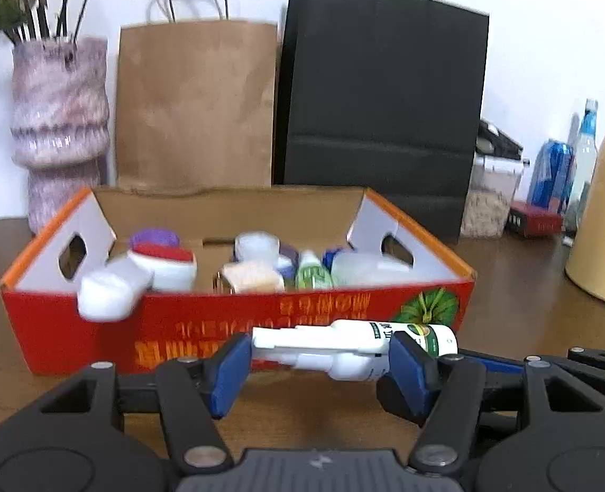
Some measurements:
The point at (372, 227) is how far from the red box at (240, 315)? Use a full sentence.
The estimated distance from the point at (372, 227) to the red box at (240, 315) is 23.9 cm.
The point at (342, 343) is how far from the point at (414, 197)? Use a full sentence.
The estimated distance from the point at (342, 343) to the point at (414, 197) is 37.3 cm.
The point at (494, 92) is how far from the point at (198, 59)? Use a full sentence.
The estimated distance from the point at (494, 92) to the point at (198, 59) is 47.4 cm.
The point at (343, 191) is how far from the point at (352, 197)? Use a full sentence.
The estimated distance from the point at (343, 191) to the point at (352, 197) is 1.5 cm.
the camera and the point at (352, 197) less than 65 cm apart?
yes
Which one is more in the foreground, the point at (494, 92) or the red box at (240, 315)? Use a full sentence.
From the camera's viewpoint, the closer of the point at (494, 92) and the red box at (240, 315) is the red box at (240, 315).
